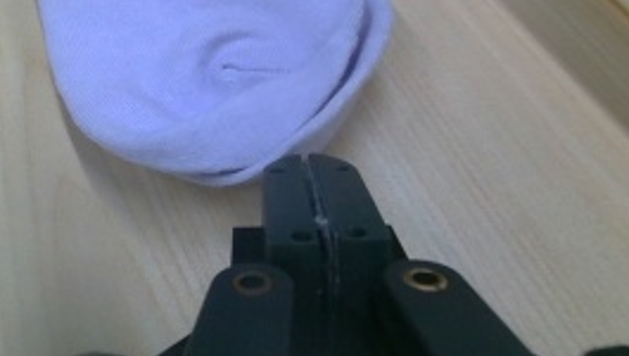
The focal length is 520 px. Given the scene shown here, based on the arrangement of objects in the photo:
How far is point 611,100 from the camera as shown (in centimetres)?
13.9

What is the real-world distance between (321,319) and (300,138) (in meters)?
0.04

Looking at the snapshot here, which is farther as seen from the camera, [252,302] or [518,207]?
[518,207]

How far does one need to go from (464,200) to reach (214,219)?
0.192 feet

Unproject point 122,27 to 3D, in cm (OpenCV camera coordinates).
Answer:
(-4.9, -3.9, 12.7)

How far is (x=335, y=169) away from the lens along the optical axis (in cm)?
9.0

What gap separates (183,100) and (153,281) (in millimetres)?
41

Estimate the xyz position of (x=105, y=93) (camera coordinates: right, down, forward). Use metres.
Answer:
(-0.047, -0.019, 0.112)

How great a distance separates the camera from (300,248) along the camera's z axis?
0.234 ft

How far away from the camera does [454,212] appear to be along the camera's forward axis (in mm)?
124

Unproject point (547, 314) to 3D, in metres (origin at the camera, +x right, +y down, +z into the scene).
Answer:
(0.049, 0.029, 0.115)

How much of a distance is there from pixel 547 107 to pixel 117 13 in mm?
113

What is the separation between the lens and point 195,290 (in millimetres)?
113

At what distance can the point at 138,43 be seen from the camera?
12.3 centimetres

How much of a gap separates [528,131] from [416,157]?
0.096ft

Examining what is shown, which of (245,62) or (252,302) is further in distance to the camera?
(245,62)

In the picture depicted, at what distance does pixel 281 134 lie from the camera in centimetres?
10.5

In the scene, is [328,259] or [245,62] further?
[245,62]

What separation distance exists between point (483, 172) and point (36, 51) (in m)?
0.12

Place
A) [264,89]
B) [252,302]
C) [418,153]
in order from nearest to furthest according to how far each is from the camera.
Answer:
1. [252,302]
2. [264,89]
3. [418,153]

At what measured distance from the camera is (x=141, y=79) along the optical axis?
115mm

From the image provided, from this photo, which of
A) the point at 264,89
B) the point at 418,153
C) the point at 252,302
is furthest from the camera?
the point at 418,153

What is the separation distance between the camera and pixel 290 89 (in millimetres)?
110
